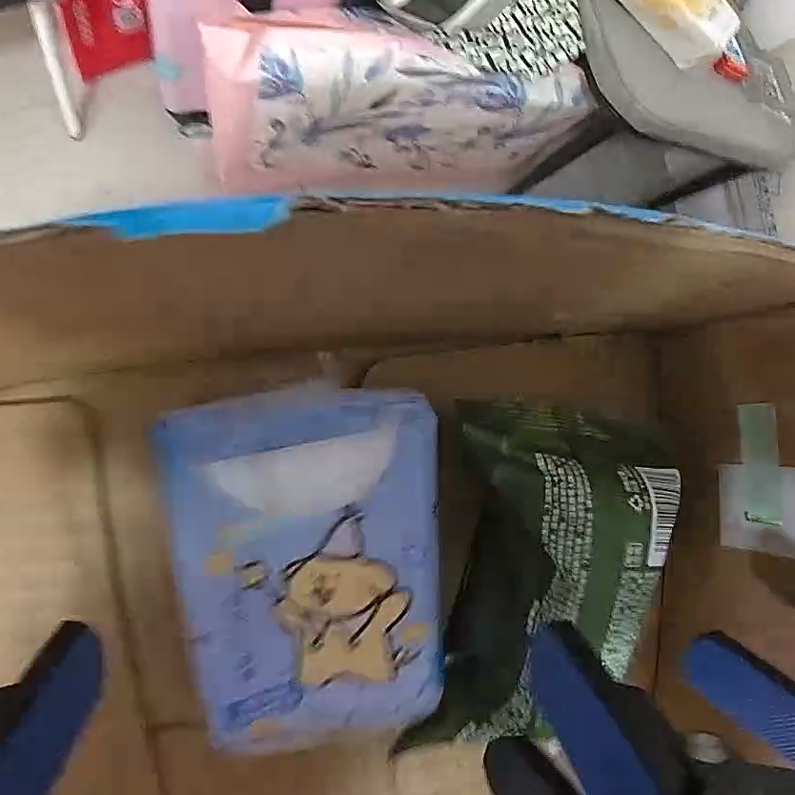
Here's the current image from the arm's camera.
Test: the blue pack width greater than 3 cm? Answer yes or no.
Yes.
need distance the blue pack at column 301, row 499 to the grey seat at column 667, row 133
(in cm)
Roughly 72.4 cm in a straight line.
